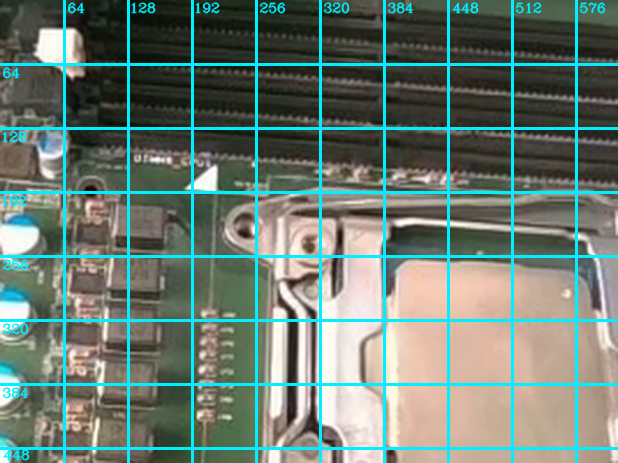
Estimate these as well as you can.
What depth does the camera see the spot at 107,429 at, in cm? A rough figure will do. In this image, the depth of the spot at 107,429 is roughly 16 cm.
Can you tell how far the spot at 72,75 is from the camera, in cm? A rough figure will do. Measured from the camera, the spot at 72,75 is 18 cm away.
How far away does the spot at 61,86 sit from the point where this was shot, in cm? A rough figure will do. From the lens, the spot at 61,86 is about 17 cm away.
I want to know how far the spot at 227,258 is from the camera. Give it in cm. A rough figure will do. Seen from the camera, the spot at 227,258 lies at a depth of 18 cm.
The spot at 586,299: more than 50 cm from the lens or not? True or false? False.
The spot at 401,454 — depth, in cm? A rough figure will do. Along the camera's viewing axis, the spot at 401,454 is 17 cm out.
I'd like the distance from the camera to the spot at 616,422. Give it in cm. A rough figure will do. The spot at 616,422 lies at roughly 18 cm from the camera.
